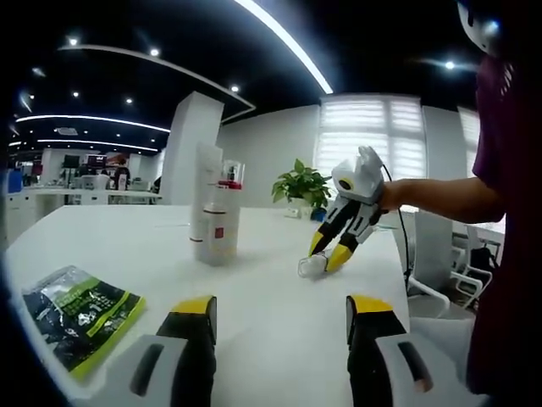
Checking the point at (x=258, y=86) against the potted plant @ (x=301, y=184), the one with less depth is the potted plant @ (x=301, y=184).
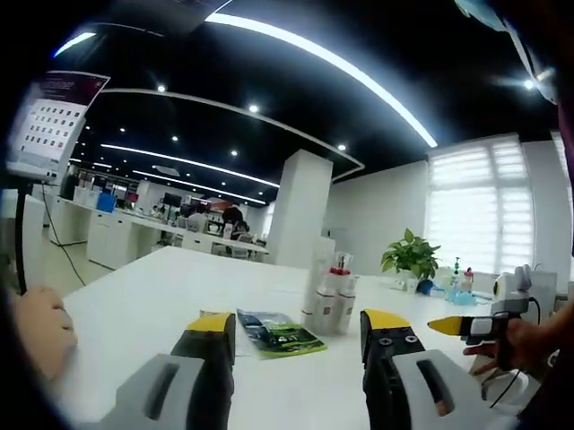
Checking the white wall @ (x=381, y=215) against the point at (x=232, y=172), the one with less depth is the white wall @ (x=381, y=215).
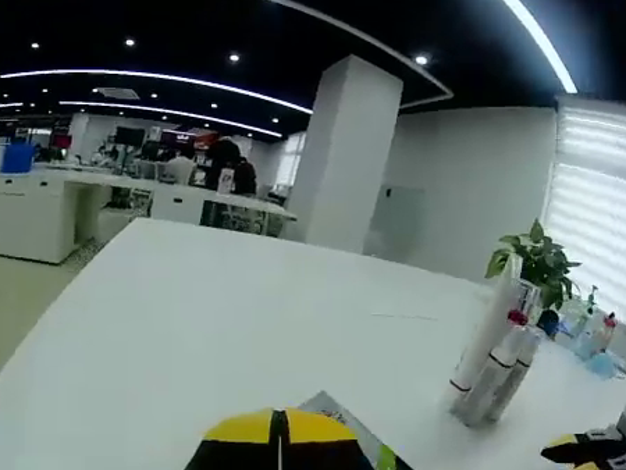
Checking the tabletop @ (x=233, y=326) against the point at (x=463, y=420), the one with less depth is the point at (x=463, y=420).
